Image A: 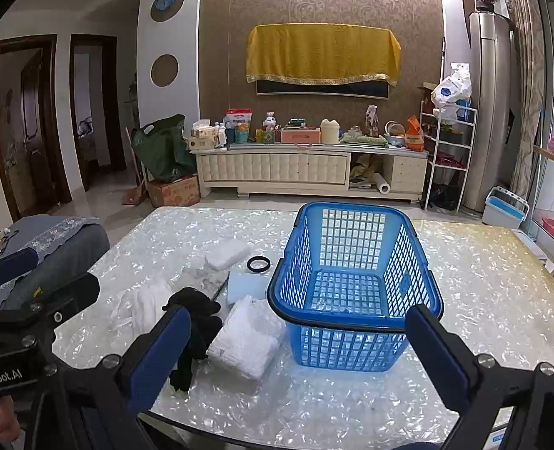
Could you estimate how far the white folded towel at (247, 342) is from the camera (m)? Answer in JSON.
{"answer_m": 0.303}
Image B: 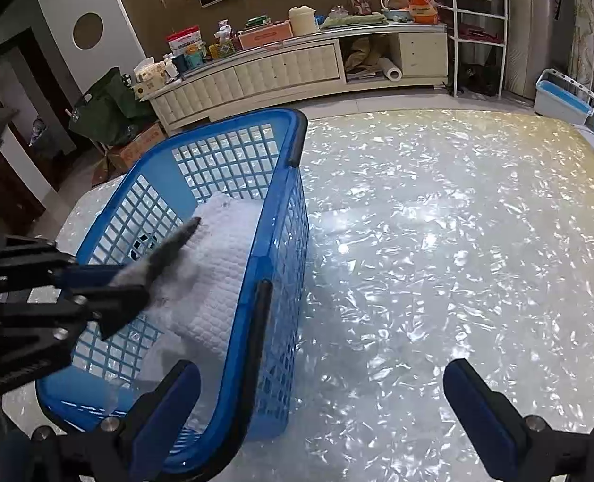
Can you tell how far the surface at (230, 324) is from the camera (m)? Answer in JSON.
{"answer_m": 0.171}
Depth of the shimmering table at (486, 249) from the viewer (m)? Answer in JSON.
{"answer_m": 0.242}
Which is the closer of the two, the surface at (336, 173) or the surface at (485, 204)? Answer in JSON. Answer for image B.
{"answer": "surface at (485, 204)"}
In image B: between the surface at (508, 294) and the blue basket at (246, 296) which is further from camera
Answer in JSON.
{"answer": "surface at (508, 294)"}
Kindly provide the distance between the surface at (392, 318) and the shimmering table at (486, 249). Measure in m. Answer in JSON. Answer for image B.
{"answer_m": 0.124}
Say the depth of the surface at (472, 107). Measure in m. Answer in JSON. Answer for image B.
{"answer_m": 1.208}
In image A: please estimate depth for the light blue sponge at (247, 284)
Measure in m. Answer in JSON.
{"answer_m": 0.437}
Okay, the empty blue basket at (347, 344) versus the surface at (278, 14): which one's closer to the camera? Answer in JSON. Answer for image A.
{"answer": "empty blue basket at (347, 344)"}
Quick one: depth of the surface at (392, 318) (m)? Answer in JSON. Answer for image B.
{"answer_m": 0.225}
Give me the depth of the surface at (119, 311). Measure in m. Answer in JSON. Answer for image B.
{"answer_m": 0.144}
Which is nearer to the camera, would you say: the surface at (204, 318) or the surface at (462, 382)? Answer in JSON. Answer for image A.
{"answer": "surface at (462, 382)"}
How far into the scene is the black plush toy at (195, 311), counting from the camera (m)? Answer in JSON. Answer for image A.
{"answer_m": 0.337}
